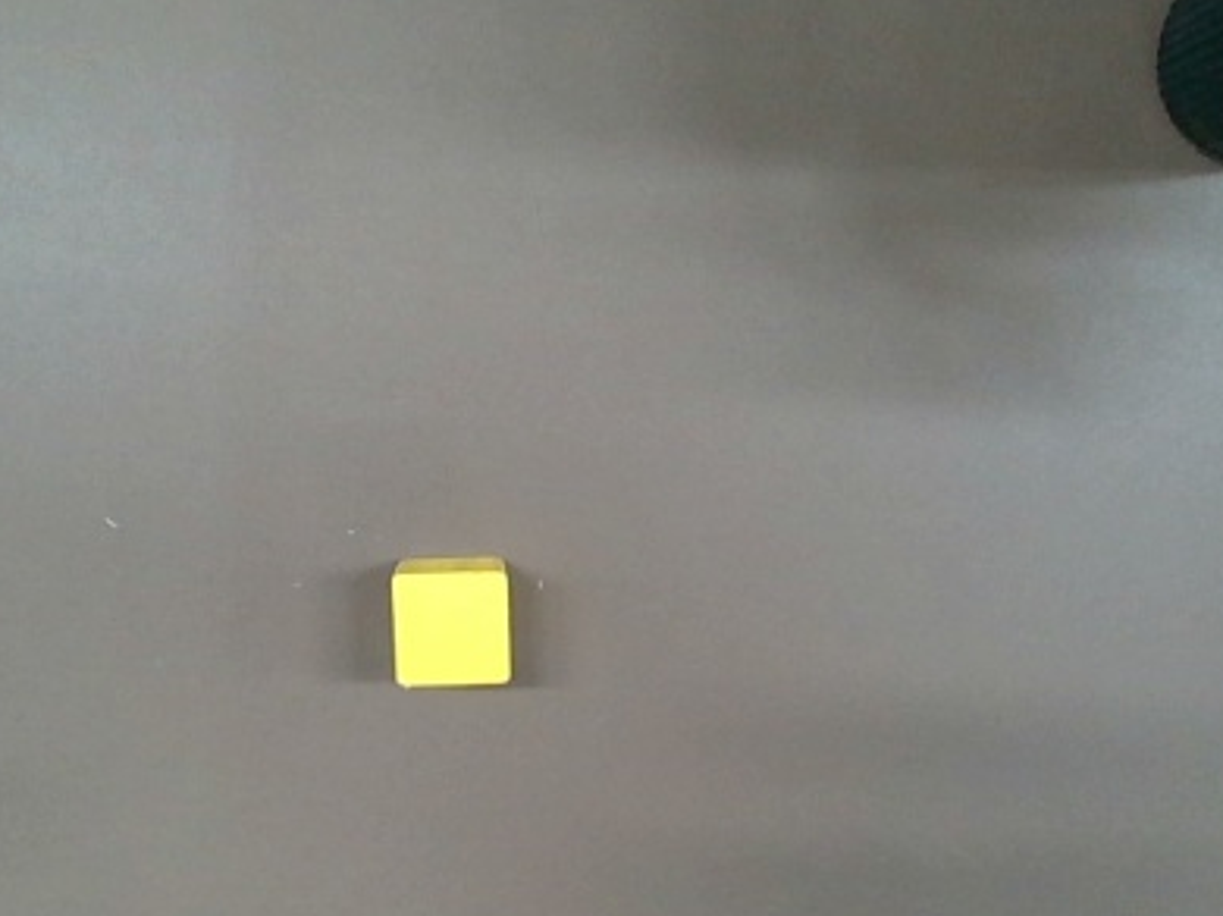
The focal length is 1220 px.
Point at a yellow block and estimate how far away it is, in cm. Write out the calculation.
Location: (450, 600)
Endpoints: (451, 559), (451, 685)
Apparent span = 685 - 559 = 126 px
Actual span: about 5.4 cm
Depth = focal length * actual span / apparent span = 1220 * 5.4 / 126 = 52.3 cm
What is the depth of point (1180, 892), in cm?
60.0
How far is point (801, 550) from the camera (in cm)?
56.8
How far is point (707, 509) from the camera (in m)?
0.564
